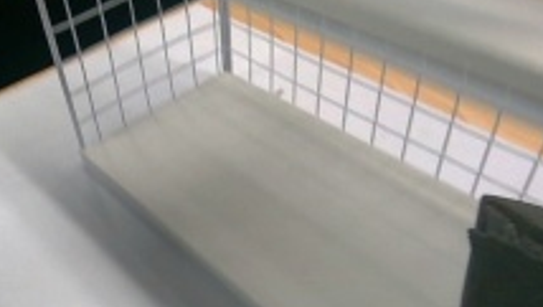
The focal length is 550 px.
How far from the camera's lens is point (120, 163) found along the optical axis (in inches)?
15.87

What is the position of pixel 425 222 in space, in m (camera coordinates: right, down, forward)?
(0.091, 0.042, 0.355)

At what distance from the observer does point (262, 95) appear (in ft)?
1.527

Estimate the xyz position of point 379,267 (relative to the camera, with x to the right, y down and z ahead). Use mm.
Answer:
(60, 66, 328)

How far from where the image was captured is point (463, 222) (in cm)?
35.5

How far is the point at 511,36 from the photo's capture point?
15.0cm

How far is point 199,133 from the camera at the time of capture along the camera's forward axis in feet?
1.403

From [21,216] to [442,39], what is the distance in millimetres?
330

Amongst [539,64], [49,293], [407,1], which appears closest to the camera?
[539,64]

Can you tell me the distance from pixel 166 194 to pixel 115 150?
67mm

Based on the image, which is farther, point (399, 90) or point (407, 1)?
point (399, 90)

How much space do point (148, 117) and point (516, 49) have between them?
0.339m

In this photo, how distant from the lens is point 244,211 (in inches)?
14.32

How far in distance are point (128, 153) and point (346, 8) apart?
10.88 inches

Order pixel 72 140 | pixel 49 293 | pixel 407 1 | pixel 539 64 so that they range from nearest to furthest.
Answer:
pixel 539 64
pixel 407 1
pixel 49 293
pixel 72 140

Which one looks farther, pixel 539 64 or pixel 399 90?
pixel 399 90

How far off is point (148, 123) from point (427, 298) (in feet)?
0.808

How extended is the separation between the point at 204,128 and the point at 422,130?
0.163 metres

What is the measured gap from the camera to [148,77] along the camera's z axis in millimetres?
512

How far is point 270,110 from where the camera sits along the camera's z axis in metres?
0.448

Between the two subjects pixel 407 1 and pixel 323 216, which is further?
pixel 323 216

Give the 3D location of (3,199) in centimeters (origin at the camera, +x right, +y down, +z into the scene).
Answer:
(-20.5, 3.4, 39.4)

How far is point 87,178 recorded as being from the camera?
41.2 centimetres
